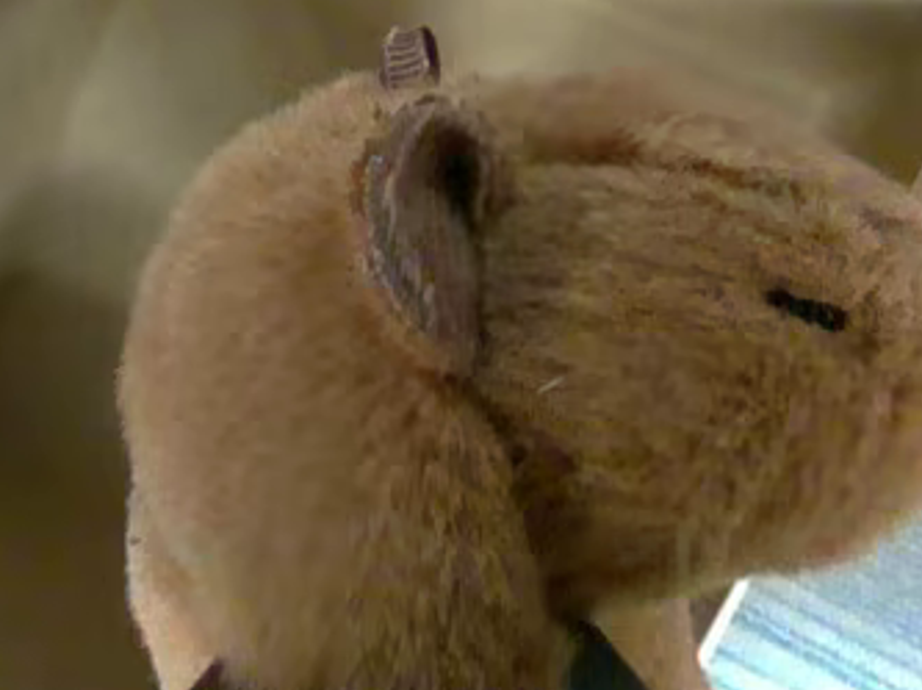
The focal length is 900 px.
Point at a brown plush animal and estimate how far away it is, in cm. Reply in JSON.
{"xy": [560, 342], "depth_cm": 7.2}
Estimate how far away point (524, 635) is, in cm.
7.0
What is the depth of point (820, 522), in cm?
7.4
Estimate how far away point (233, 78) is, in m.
0.247
